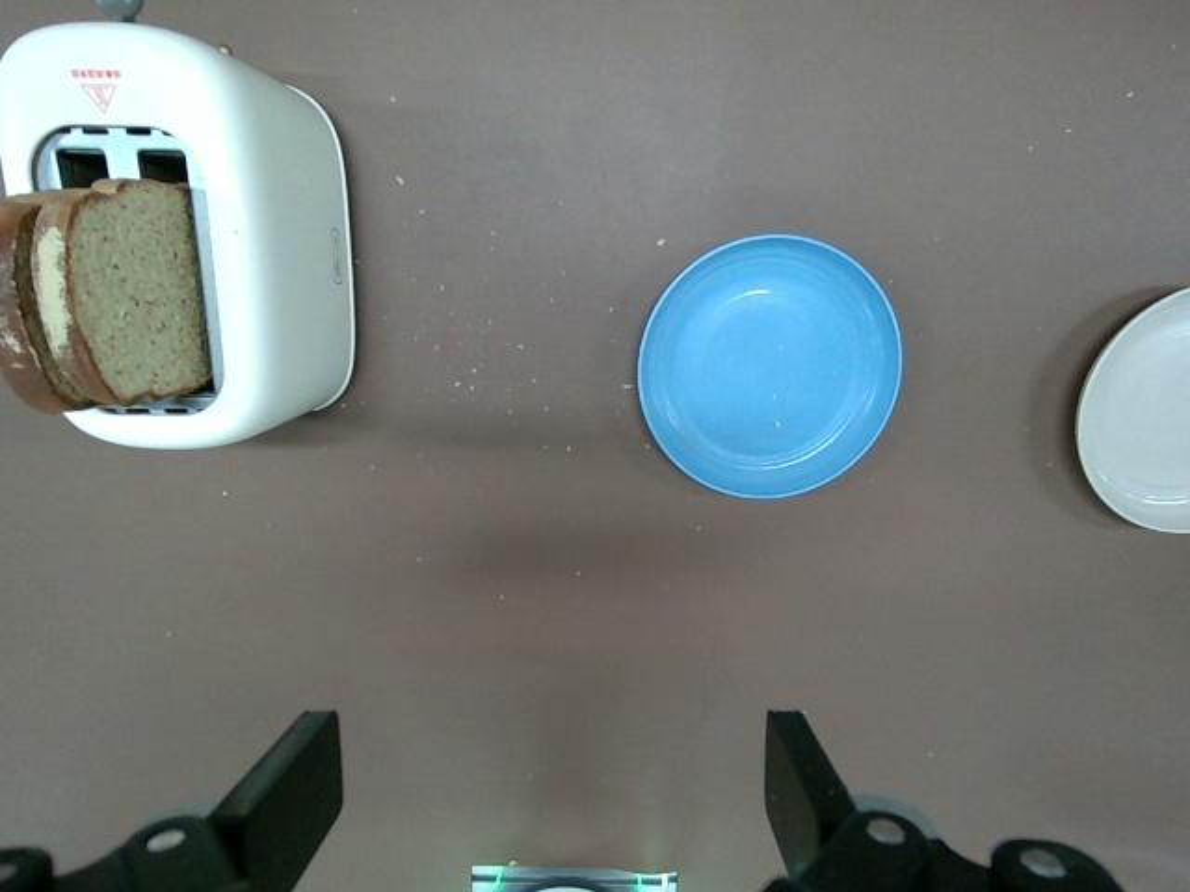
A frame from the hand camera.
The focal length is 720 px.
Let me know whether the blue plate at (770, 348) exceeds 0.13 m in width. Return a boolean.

true

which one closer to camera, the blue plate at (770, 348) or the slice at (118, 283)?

slice

